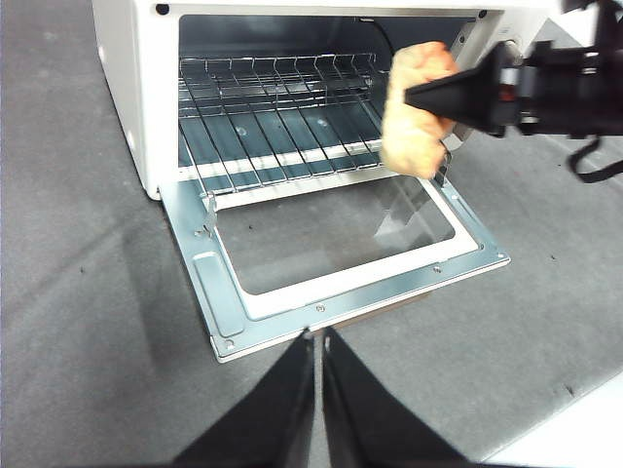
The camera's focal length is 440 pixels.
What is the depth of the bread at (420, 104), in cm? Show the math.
Real size ≈ 11.1 cm
Edge pixels: (410, 175), (429, 42)
Size in the image = √((429 − 410)² + (175 − 42)²) = 134 px
Depth = focal length × real size ÷ size in the image = 440 × 11.1 ÷ 134 = 36.4 cm
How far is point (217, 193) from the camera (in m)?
0.397
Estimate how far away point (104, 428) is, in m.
0.292
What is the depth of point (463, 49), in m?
0.394
